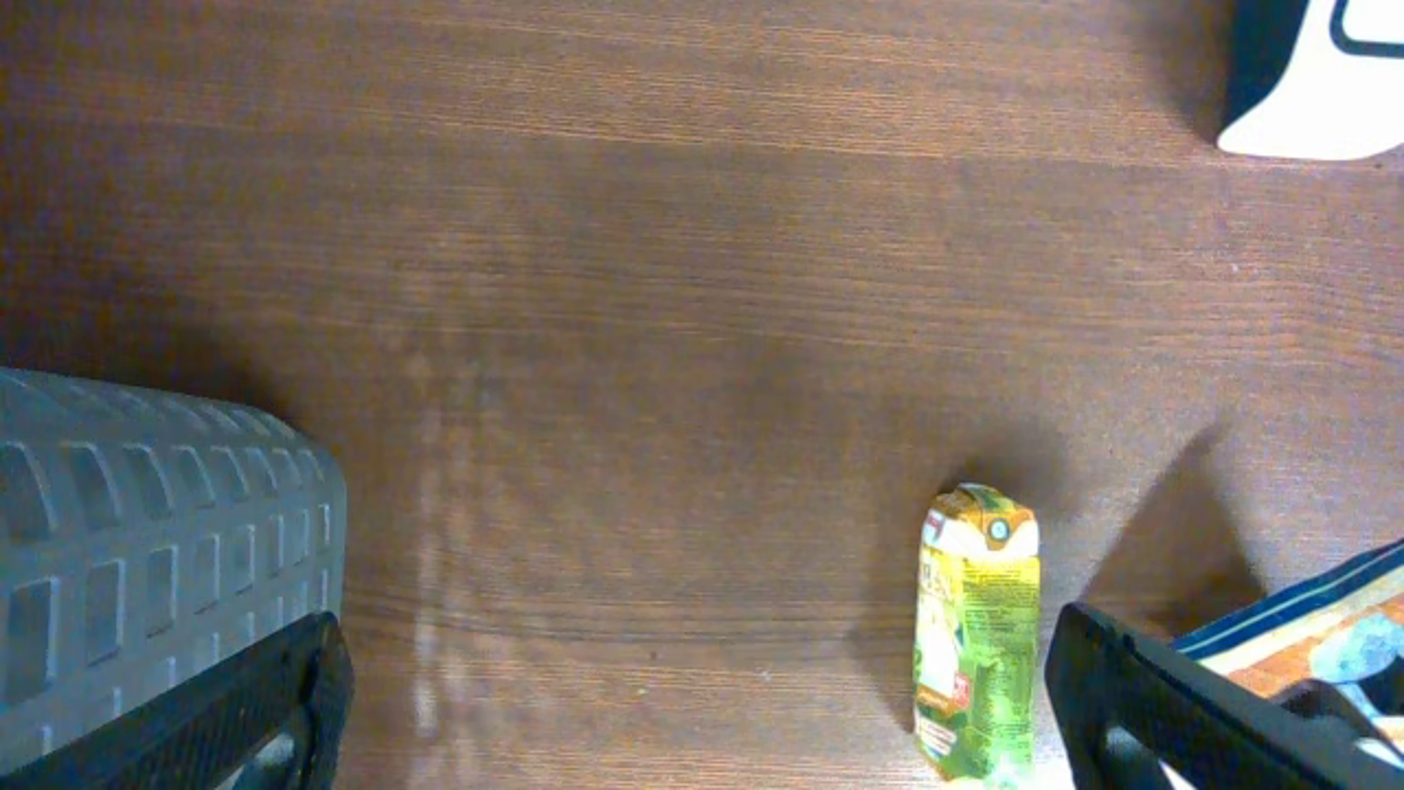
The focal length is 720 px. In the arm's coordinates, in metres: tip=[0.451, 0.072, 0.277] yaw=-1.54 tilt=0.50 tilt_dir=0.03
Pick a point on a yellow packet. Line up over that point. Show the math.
Yellow packet: pixel (977, 600)
Spot straight below the gripper: (702, 483)
Gap right in the image ≈ 0.130 m
Gap up in the image ≈ -0.049 m
Image right, in the arm's axes = (cos(yaw), sin(yaw)) = (cos(-1.54), sin(-1.54)) = (0.031, -1.000)
Image up, in the arm's axes = (-sin(yaw), cos(yaw)) = (1.000, 0.031)
Move = gap right × image right + gap up × image up = 0.130 × (0.031, -1.000) + (-0.049) × (1.000, 0.031) = (-0.045, -0.132) m
Goal = tip + move = (0.451, 0.072) + (-0.045, -0.132) = (0.406, -0.060) m
Length of the move = √((-0.045)² + (-0.132)²) = 0.139 m
Already lined up (within 0.02 m)? 0.139 ≥ 0.02, so no
